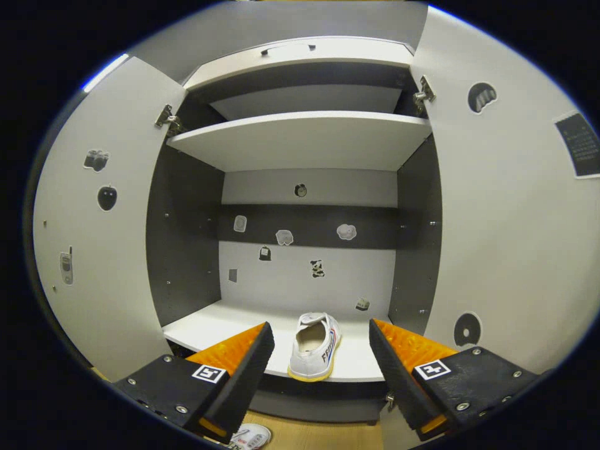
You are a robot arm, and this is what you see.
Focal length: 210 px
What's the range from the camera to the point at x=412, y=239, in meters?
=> around 0.364 meters
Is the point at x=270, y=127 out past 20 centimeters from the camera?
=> yep
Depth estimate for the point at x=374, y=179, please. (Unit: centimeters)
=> around 50.7 centimeters
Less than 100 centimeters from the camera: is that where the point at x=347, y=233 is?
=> yep
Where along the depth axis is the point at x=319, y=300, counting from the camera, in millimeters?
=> around 526 millimeters
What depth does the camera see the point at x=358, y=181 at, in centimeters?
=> around 51.7 centimeters
